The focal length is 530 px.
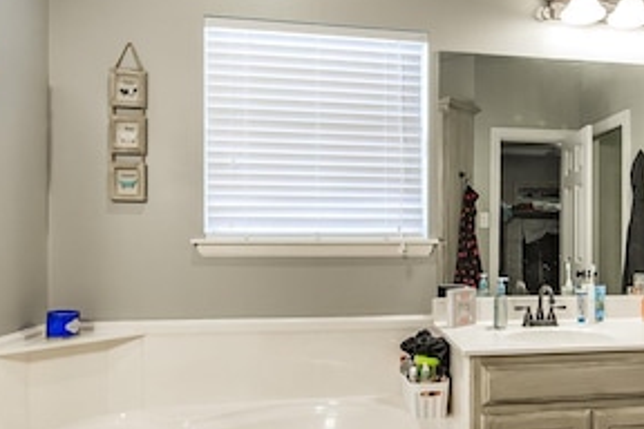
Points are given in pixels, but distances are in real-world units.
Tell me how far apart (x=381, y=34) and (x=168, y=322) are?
1.45 metres

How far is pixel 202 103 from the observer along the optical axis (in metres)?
2.27

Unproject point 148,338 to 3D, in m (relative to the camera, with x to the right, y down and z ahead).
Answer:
(-0.62, 0.49, 2.17)

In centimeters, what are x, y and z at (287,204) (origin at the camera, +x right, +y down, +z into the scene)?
(-11, -3, 226)

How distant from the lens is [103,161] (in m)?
2.27

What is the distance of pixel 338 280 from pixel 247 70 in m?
0.92

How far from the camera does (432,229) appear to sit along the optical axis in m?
2.20

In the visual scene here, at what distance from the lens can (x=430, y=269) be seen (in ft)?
7.17

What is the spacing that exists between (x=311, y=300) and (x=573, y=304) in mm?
1138

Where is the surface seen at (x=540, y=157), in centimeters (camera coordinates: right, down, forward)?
(97, -25, 217)

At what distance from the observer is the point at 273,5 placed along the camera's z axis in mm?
2293

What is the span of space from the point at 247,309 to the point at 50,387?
0.69m

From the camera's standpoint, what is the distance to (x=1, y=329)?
6.49ft

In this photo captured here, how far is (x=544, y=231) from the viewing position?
2144mm

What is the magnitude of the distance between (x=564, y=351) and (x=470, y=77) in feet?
4.03

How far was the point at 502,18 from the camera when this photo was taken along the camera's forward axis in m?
2.26

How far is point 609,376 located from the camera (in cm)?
159

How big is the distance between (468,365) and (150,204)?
137cm
